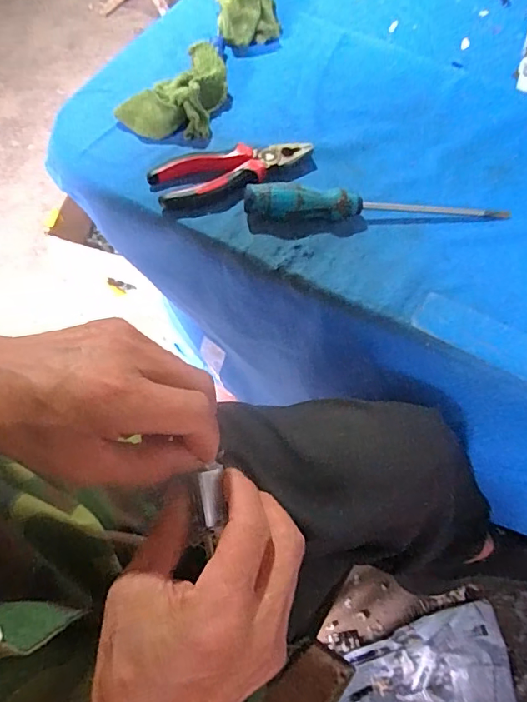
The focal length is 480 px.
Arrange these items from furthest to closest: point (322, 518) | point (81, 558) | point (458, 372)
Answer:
point (458, 372)
point (322, 518)
point (81, 558)

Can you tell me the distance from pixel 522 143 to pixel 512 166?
4.0 centimetres

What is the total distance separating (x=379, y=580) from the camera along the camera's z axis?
900mm

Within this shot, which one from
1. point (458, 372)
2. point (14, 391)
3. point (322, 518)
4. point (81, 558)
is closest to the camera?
point (14, 391)

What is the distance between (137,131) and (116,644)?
466mm

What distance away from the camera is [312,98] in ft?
1.80

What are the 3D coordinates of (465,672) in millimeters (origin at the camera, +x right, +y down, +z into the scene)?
(345, 553, 821)

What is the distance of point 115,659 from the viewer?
21.8 cm

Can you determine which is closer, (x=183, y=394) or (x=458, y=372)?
(x=183, y=394)

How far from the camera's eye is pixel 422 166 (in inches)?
19.90

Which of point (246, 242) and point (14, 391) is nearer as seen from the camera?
point (14, 391)

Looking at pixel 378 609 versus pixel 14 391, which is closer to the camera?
pixel 14 391

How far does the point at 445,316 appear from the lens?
0.42 meters

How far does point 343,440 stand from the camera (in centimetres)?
38.0

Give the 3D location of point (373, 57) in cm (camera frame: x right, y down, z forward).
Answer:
(12.7, -34.4, 58.7)

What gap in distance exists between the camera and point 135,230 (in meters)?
0.50

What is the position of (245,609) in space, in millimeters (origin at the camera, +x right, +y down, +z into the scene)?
(-9, 119, 217)

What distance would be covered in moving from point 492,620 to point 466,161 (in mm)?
788

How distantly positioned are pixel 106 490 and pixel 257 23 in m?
0.54

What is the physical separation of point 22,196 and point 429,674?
4.697 feet

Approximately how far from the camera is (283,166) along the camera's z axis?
0.49 meters

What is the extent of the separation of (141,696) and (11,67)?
6.496ft

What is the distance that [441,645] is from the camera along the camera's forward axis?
2.743 feet
